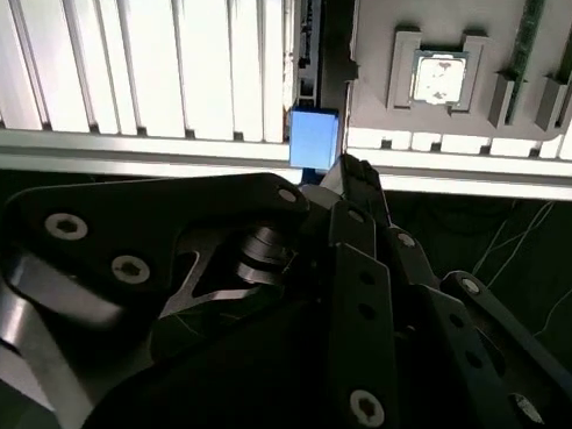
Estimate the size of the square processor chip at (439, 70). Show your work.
Real size ≈ 3.5 cm
Edges: (436, 103), (441, 52)
Apparent size = √((441 - 436)² + (103 - 52)²) = 51 px
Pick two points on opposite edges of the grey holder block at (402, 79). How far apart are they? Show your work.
Real size ≈ 5.3 cm
Edges: (398, 108), (409, 31)
Apparent size = √((409 - 398)² + (108 - 31)²) = 78 px
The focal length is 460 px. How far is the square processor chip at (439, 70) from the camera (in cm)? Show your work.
Depth = focal length · real size / apparent size = 460 · 3.5 / 51 = 31.6 cm
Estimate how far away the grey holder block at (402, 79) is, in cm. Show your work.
Depth = focal length · real size / apparent size = 460 · 5.3 / 78 = 31.3 cm
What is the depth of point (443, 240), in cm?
139.6
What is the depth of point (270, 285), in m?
0.12
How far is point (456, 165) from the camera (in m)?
0.38
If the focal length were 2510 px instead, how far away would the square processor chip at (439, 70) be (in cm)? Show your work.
Depth = focal length · real size / apparent size = 2510 · 3.5 / 51 = 172.3 cm
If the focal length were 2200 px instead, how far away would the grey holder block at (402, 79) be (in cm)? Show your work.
Depth = focal length · real size / apparent size = 2200 · 5.3 / 78 = 149.5 cm
